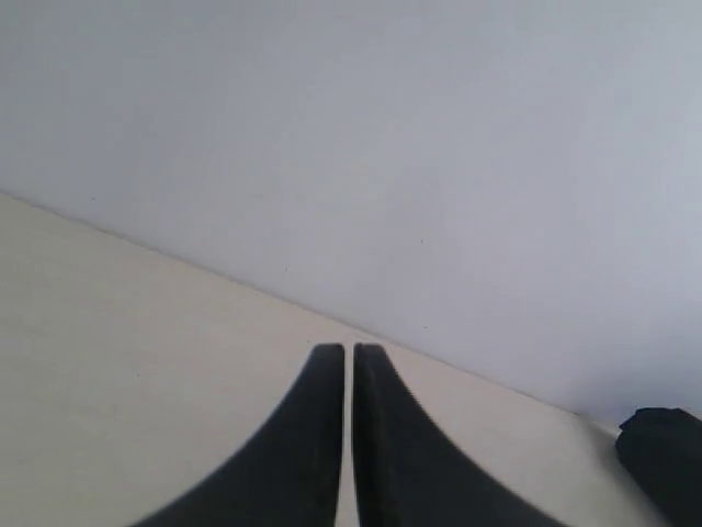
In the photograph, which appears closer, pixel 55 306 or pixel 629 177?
pixel 55 306

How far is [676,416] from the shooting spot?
2.825ft

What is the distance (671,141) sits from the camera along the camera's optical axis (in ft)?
2.351

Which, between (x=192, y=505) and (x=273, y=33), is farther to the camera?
(x=273, y=33)

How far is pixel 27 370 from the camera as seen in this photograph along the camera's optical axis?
428 mm

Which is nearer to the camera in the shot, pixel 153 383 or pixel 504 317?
pixel 153 383

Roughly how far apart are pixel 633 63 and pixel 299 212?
1.452ft

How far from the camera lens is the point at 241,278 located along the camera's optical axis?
0.731 metres

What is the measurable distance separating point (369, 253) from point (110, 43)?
39.5 cm

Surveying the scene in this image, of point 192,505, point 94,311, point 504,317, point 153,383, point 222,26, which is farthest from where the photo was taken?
point 504,317

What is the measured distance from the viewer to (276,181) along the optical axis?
66.9 centimetres

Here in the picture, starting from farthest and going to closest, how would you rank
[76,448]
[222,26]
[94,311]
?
1. [222,26]
2. [94,311]
3. [76,448]

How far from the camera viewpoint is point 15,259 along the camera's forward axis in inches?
20.99

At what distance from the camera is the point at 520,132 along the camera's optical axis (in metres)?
0.681

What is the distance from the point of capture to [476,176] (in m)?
0.705

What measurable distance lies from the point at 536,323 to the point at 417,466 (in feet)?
2.744

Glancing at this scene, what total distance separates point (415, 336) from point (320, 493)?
78.2 cm

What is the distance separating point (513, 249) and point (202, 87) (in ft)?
1.545

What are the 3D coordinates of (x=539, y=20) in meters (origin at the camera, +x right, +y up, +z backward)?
(0.214, 0.246, -0.613)

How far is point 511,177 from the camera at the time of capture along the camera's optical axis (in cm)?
71.3

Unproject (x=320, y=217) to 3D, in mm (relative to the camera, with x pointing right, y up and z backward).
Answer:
(-37, 28, -703)

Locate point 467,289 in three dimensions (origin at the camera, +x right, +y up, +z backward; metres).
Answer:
(0.176, -0.074, -0.799)

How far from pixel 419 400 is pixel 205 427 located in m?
0.332
